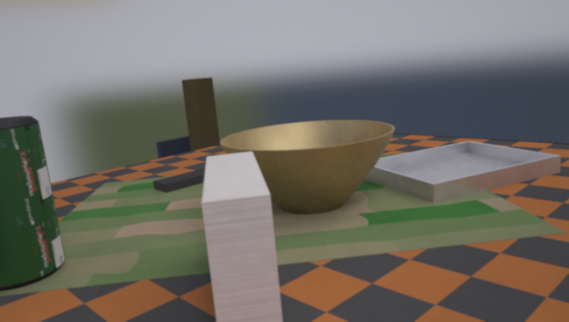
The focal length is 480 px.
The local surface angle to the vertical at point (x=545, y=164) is 0°.
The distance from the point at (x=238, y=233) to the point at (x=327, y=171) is 176mm.
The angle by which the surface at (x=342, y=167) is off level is 57°.
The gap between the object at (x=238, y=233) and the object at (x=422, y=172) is 182mm.
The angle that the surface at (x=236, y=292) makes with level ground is 90°.
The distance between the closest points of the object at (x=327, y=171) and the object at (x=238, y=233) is 36mm.
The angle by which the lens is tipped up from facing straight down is 78°.
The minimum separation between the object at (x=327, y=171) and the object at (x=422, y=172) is 34mm.
